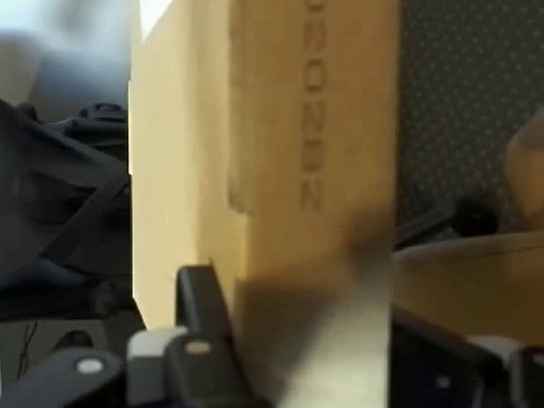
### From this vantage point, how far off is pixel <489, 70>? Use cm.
About 136.9 cm.

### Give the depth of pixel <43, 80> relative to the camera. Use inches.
About 77.7 in.

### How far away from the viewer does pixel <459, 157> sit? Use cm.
About 140.0 cm.

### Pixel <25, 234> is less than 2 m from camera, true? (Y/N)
Y.

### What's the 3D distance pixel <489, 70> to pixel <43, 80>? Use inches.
About 45.3 in.

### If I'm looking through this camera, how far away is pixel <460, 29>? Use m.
About 1.437 m.

